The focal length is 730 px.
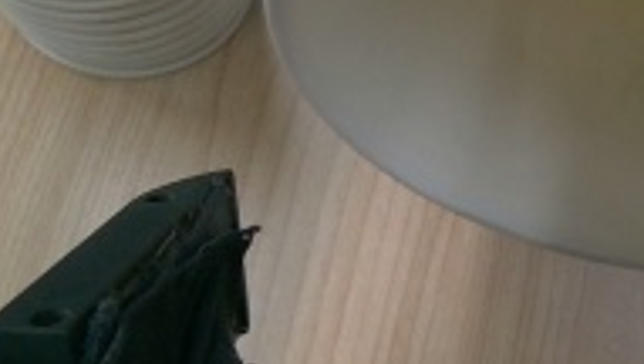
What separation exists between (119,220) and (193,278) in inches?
0.43

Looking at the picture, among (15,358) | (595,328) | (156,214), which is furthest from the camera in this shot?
(595,328)

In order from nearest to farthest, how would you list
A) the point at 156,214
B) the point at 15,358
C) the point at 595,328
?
1. the point at 15,358
2. the point at 156,214
3. the point at 595,328

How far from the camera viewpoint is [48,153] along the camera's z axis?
22.1 cm

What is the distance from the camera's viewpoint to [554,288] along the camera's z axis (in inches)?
7.94

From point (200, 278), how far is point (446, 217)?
0.425 feet

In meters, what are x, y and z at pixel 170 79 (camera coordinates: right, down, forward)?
(-0.042, -0.030, 0.227)

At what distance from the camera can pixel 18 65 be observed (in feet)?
0.755

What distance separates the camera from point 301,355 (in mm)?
200

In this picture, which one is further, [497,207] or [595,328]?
[595,328]

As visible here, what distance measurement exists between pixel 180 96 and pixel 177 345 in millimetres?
148

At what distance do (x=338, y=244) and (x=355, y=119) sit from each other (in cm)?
11.4

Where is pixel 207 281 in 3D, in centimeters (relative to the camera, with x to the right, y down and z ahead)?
(-1.3, 1.2, 9.2)

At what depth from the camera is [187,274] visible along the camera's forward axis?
0.087 meters

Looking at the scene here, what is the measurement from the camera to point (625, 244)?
0.092m

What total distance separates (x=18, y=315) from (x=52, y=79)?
168mm

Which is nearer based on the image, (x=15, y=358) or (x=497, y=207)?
(x=15, y=358)

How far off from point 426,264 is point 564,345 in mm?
45

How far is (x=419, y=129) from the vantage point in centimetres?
9.7

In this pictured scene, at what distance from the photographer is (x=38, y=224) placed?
215 mm

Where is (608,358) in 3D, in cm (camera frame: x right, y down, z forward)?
(8.0, 5.0, 19.4)

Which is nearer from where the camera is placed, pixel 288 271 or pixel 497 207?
pixel 497 207

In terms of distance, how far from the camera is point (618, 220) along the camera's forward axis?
9.2cm
